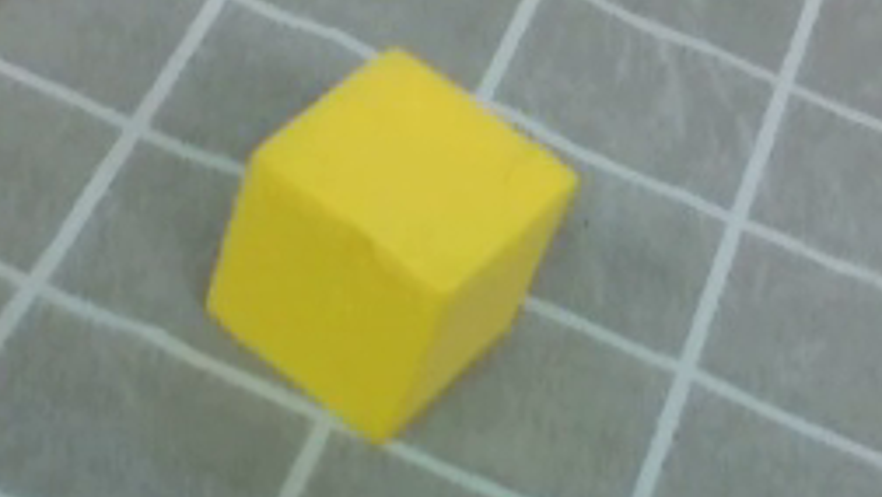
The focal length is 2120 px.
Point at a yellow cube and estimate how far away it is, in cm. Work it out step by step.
Location: (386, 239)
Edges: (281, 373), (481, 107)
Size in pixels = √((481 − 281)² + (373 − 107)²) = 333 px
Physical size ≈ 4.9 cm
Depth = focal length × physical size / size in pixels = 2120 × 4.9 / 333 = 31.2 cm
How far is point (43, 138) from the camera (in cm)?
33.4
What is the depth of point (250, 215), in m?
0.303
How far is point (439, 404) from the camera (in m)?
0.324
